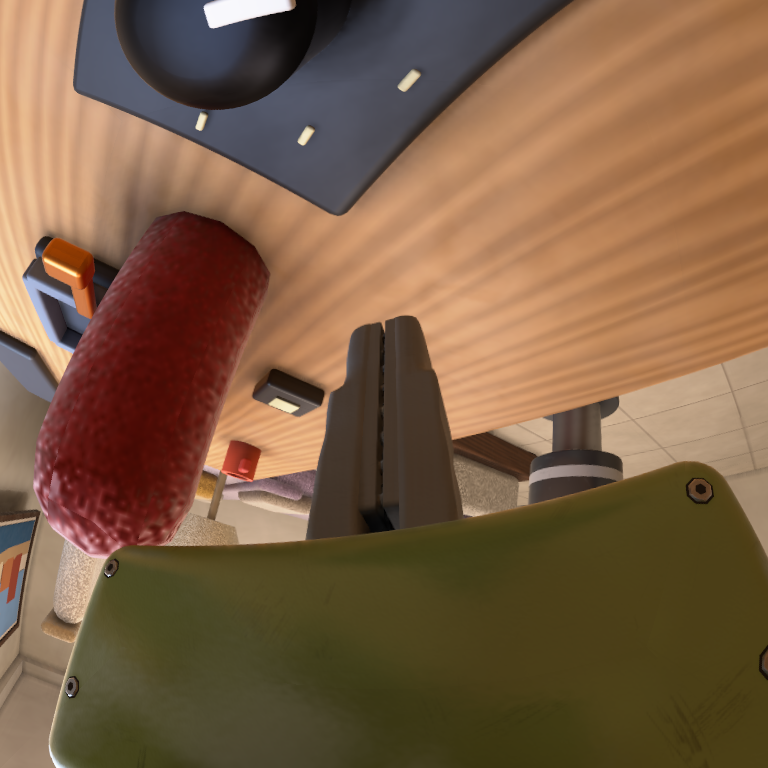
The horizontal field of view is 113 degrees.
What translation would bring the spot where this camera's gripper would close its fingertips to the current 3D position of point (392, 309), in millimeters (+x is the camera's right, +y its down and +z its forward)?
(2, -16, 59)

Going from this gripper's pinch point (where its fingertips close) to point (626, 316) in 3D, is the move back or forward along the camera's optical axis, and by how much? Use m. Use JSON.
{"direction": "forward", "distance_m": 0.022}

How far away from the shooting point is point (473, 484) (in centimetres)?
220.6

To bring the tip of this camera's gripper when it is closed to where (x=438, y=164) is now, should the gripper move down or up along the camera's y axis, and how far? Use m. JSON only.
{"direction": "up", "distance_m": 0.054}

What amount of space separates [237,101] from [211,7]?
0.087 ft

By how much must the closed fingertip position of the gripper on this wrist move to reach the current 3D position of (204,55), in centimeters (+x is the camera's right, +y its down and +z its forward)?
(-4.0, -4.5, -9.0)

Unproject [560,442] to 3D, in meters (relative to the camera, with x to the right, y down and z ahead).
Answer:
(0.201, 0.067, 0.409)

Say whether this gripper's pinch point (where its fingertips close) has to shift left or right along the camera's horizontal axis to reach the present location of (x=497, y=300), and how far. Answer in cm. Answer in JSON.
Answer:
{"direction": "right", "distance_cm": 5.2}

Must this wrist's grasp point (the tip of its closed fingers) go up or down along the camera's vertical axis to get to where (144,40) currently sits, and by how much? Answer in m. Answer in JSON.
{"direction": "up", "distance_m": 0.051}

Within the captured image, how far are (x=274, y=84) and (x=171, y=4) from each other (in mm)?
31

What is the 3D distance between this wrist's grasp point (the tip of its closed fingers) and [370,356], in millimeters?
40

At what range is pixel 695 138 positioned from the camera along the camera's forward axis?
0.261 ft

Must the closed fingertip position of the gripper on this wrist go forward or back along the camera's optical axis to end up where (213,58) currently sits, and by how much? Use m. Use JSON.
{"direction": "back", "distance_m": 0.089}

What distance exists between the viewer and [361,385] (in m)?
0.10

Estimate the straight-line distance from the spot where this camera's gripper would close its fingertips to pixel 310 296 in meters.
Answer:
0.08

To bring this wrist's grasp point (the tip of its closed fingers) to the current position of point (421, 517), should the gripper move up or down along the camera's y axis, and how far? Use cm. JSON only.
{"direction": "down", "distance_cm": 4.6}

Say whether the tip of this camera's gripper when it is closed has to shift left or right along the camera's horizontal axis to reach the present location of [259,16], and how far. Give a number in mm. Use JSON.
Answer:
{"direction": "left", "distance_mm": 26}

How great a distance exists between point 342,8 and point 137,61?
0.163ft

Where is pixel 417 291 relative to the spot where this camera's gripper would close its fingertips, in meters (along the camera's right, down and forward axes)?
(0.014, -0.022, 0.042)

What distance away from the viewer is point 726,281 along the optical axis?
125mm
